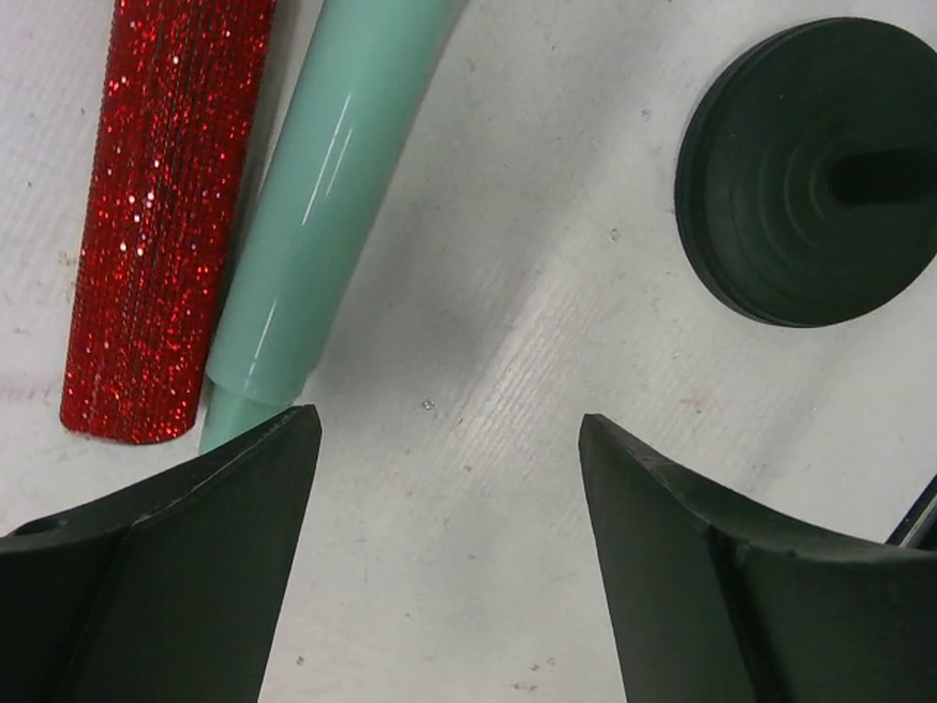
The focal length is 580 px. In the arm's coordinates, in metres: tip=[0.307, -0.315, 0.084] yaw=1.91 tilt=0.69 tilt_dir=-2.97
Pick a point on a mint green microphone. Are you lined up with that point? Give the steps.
Mint green microphone: pixel (372, 57)
Where the gripper would land if it went straight down: (430, 366)
Error right in the image ~ -0.017 m
Error up in the image ~ 0.095 m
Image right, in the arm's axes = (cos(yaw), sin(yaw)) = (cos(1.91), sin(1.91)) = (-0.333, 0.943)
Image up, in the arm's axes = (-sin(yaw), cos(yaw)) = (-0.943, -0.333)
Move = error right * image right + error up * image up = -0.017 * (-0.333, 0.943) + 0.095 * (-0.943, -0.333) = (-0.084, -0.048) m
Target = tip + move = (0.307, -0.315) + (-0.084, -0.048) = (0.223, -0.363) m
Distance to move = sqrt((-0.084)**2 + (-0.048)**2) = 0.097 m
Lined up (within 0.02 m)? 0.097 >= 0.02, so no
